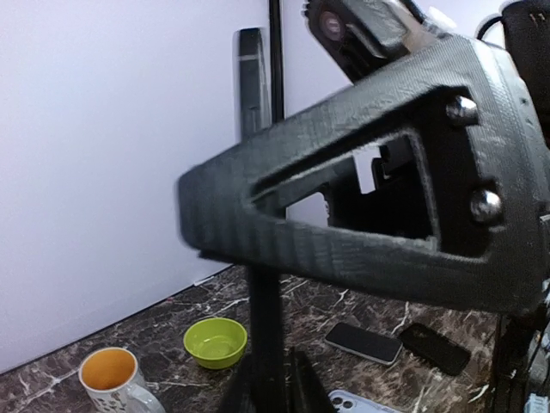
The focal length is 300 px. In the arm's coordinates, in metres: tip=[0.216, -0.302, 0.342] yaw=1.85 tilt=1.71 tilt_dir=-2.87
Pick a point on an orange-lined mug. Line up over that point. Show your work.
Orange-lined mug: pixel (109, 374)
Going straight down, the gripper lands at: (275, 364)
Error right in the image ≈ -0.249 m
Error up in the image ≈ 0.192 m (measured in the arm's xy plane; from this camera angle, the point appears below the landing spot)
Image right, in the arm's axes = (cos(yaw), sin(yaw)) = (cos(1.85), sin(1.85)) = (-0.276, 0.961)
Image up, in the arm's axes = (-sin(yaw), cos(yaw)) = (-0.961, -0.276)
Move = error right * image right + error up * image up = -0.249 * (-0.276, 0.961) + 0.192 * (-0.961, -0.276) = (-0.116, -0.292) m
Goal = tip + move = (0.216, -0.302) + (-0.116, -0.292) = (0.100, -0.594) m
Length of the move = sqrt((-0.116)^2 + (-0.292)^2) = 0.314 m
Lined up before the move (within 0.02 m)? 0.314 >= 0.02, so no
